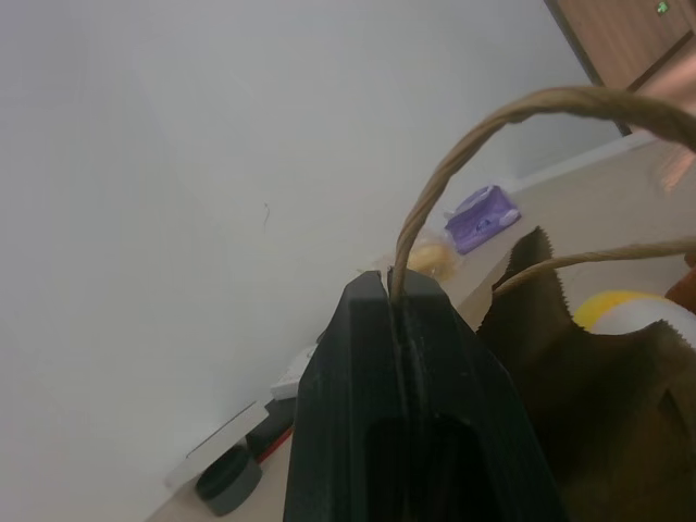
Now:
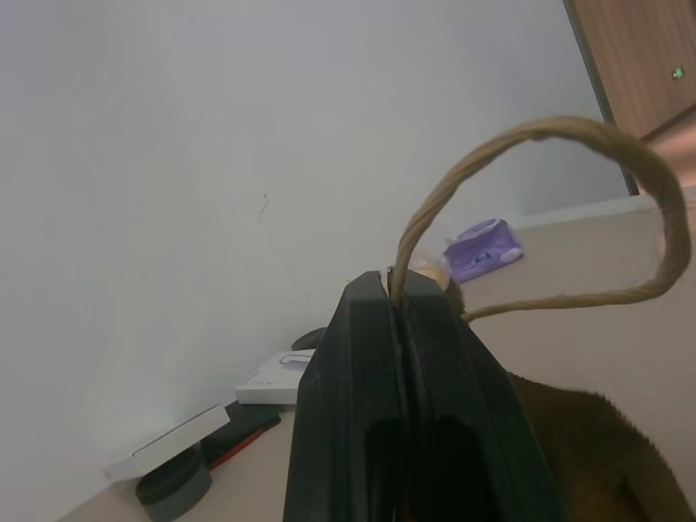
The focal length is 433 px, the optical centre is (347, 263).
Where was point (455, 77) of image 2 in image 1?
[429, 57]
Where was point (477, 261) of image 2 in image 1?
[478, 229]
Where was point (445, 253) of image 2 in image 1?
[446, 228]
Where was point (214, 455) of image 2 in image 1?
[260, 449]
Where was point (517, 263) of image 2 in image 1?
[516, 224]
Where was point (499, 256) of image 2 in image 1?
[498, 220]
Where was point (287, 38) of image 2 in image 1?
[261, 51]
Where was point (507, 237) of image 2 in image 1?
[503, 201]
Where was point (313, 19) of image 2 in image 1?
[282, 27]
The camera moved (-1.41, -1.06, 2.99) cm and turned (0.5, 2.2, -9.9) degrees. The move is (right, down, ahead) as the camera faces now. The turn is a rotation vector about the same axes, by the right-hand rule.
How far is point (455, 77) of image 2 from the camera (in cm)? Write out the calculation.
Match in image 1: (429, 57)
Lens distortion: small
Without the rotation = (429, 57) rotated by (-0.5, -2.2, 9.9) degrees = (445, 79)
Disparity in x = 445 - 455 = -10 px
Pixels from centre = 445 - 347 = 98 px
Depth = (focal length * move right - pixels from centre * move ahead) / disparity = (433 * (-1.41) - 98 * 2.99) / (-10) = (-610.53 - 293.02) / (-10) = -903.55 / (-10) = 90.4 cm
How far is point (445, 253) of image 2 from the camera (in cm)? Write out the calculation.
Match in image 1: (446, 228)
Lens distortion: small
Without the rotation = (446, 228) rotated by (-0.5, -2.2, 9.9) degrees = (433, 248)
Disparity in x = 433 - 445 = -12 px
Pixels from centre = 433 - 347 = 86 px
Depth = (focal length * move right - pixels from centre * move ahead) / disparity = (433 * (-1.41) - 86 * 2.99) / (-12) = (-610.53 - 257.14) / (-12) = -867.67 / (-12) = 72.3 cm
